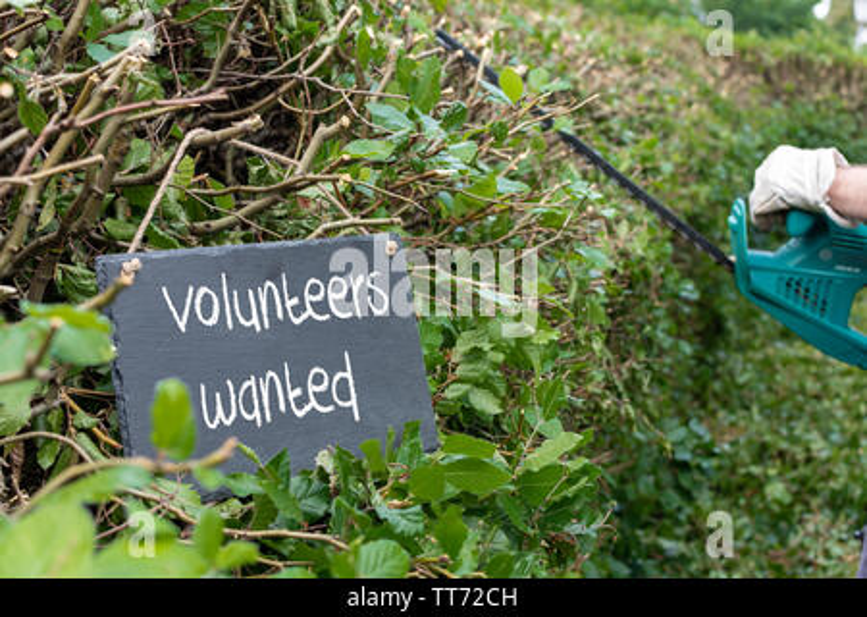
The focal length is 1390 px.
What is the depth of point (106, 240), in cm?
121.5
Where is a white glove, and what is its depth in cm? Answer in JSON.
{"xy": [796, 186], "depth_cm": 171.5}
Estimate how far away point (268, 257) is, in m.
1.161
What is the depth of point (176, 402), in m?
0.791
